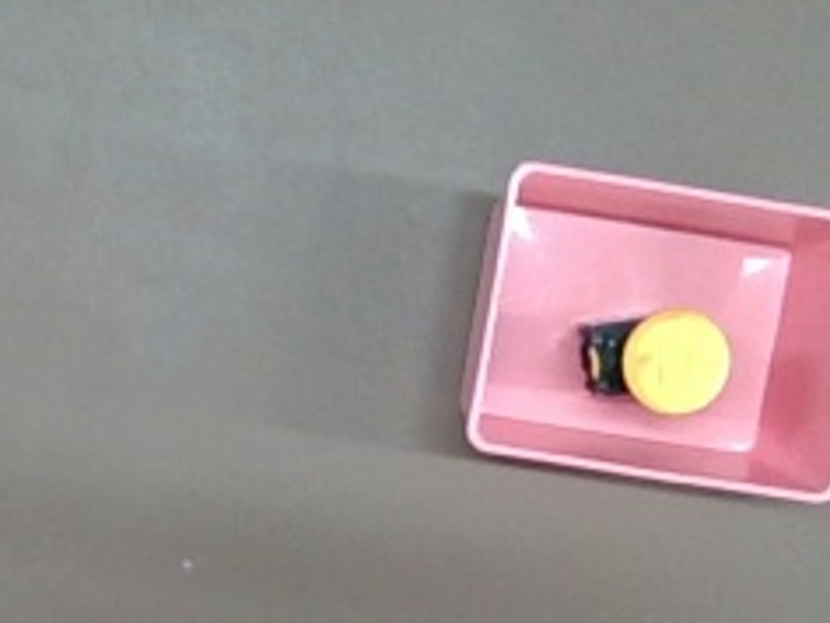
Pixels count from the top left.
The way the yellow cap at 677,348 must go, vertically in the frame, to land at the pink square plastic bin at 586,250 is up.
To sit at the horizontal centre of the frame, the yellow cap at 677,348 should move left.
to get centred horizontally in the frame, the pink square plastic bin at 586,250 needs to go left.
